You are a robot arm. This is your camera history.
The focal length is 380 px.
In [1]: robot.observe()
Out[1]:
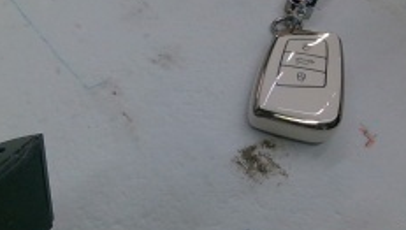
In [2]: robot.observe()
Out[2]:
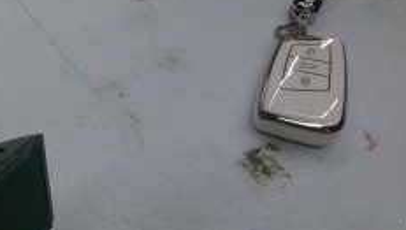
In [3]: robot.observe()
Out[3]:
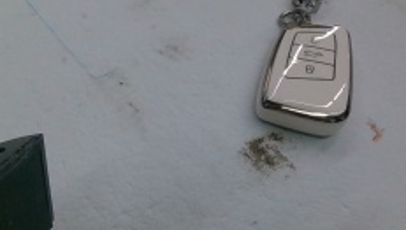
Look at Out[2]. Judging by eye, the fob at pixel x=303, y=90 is 180mm from the camera.
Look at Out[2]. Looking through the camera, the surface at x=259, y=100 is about 179mm away.
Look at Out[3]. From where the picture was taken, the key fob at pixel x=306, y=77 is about 176mm away.
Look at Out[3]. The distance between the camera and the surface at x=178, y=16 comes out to 216mm.
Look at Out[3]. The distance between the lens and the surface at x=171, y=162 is 162mm.
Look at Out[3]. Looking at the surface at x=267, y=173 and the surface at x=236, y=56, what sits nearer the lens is the surface at x=267, y=173.
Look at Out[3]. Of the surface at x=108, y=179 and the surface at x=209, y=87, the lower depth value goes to the surface at x=108, y=179.
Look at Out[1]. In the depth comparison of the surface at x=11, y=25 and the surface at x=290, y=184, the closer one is the surface at x=290, y=184.
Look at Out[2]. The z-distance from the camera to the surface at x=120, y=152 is 168mm.
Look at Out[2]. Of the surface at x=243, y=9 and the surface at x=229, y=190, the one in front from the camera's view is the surface at x=229, y=190.
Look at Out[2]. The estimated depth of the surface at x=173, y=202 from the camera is 157mm.
